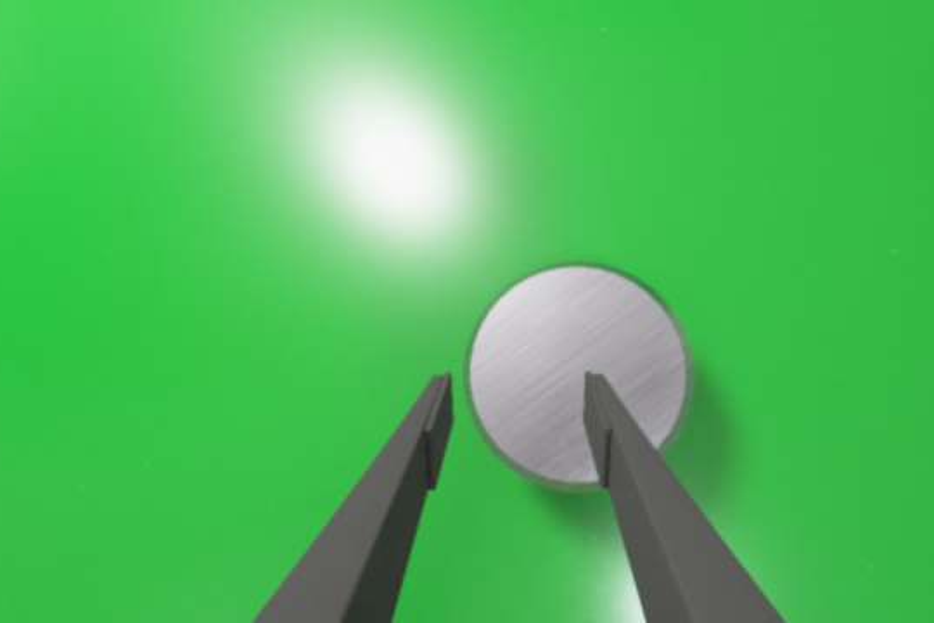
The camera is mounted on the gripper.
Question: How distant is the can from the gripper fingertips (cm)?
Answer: 6.2 centimeters

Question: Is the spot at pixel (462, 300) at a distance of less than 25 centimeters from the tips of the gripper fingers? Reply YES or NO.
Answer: YES

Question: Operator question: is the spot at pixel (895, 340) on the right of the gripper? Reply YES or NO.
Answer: YES

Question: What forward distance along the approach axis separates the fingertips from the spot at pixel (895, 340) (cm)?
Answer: 7.4 centimeters

